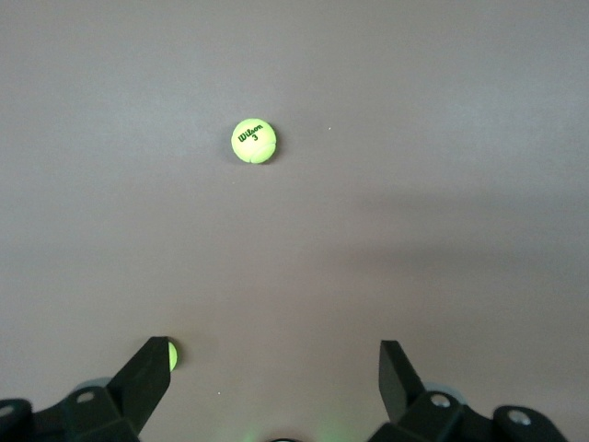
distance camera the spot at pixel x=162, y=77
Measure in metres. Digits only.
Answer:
0.58
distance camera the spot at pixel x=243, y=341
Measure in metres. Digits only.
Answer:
0.66
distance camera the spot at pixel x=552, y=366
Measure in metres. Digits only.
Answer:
0.66
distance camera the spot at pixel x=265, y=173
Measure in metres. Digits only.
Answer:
0.60
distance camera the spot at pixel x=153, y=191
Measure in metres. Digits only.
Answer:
0.61
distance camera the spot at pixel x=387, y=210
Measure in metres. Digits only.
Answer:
0.61
